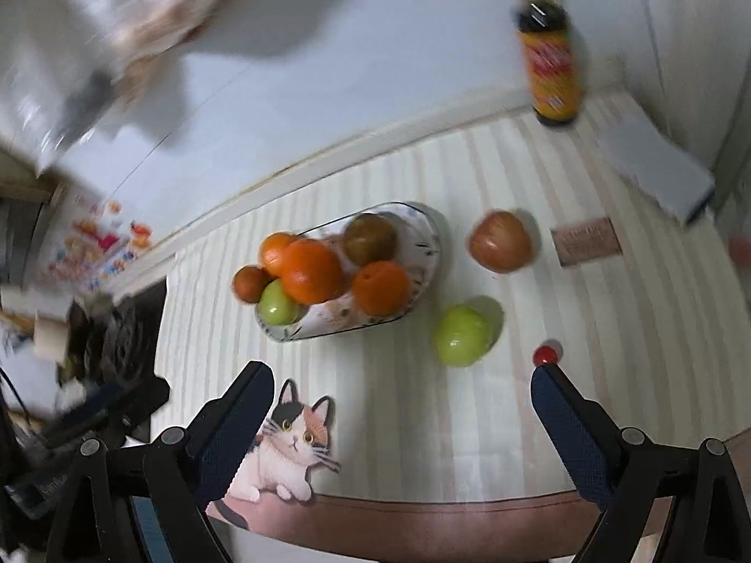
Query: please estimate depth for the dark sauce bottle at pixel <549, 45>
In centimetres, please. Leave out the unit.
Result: 28
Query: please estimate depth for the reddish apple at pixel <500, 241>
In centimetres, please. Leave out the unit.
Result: 31
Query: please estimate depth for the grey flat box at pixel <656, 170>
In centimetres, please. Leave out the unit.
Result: 30
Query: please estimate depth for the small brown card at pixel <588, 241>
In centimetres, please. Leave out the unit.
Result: 32
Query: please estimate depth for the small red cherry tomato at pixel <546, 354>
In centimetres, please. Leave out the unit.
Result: 29
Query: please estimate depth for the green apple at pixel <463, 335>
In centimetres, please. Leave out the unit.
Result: 30
